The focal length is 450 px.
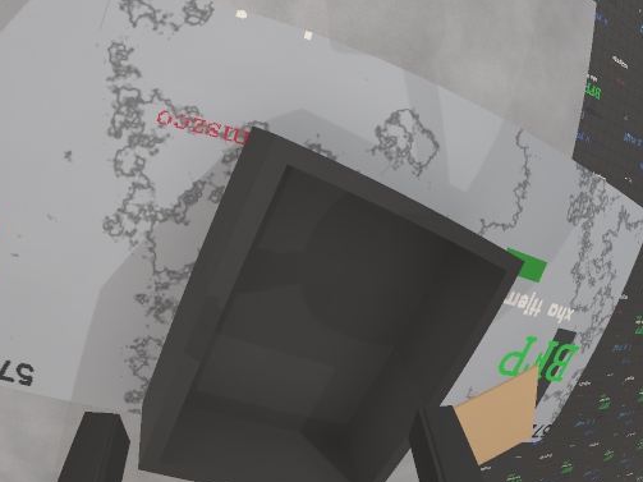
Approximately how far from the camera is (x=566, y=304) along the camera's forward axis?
0.294 meters

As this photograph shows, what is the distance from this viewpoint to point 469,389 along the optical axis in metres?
0.290

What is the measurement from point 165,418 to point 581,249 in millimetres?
279

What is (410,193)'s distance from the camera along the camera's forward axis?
230mm

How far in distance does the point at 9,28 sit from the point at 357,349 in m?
0.239

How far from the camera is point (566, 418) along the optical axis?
1434 mm

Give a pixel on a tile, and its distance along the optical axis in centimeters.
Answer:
(500, 416), 30.8 centimeters

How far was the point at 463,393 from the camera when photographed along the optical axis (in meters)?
0.289

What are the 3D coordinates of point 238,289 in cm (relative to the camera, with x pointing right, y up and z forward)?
(-4.0, -2.3, 21.5)

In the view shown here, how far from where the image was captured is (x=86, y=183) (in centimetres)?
18.1

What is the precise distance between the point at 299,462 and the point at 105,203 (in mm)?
167

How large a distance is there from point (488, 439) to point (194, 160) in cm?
29.1

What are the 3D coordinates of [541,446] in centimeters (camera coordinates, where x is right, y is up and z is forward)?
(84.5, -73.8, 144.3)

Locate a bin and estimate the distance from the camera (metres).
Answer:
(315,330), 0.235 metres

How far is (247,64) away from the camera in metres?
0.188

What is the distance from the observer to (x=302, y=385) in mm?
244
